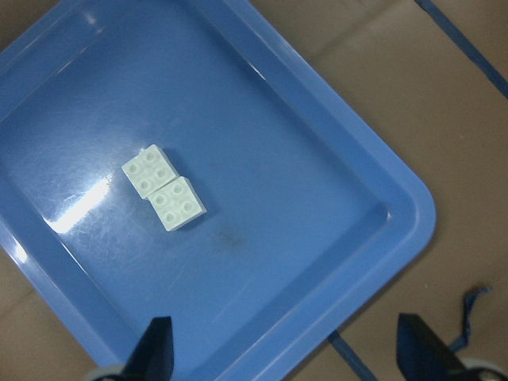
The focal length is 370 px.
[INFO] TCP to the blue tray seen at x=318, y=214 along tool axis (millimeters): 144
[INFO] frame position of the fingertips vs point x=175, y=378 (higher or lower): higher
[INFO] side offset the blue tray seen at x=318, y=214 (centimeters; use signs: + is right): +4
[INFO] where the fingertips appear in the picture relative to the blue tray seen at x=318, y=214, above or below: below
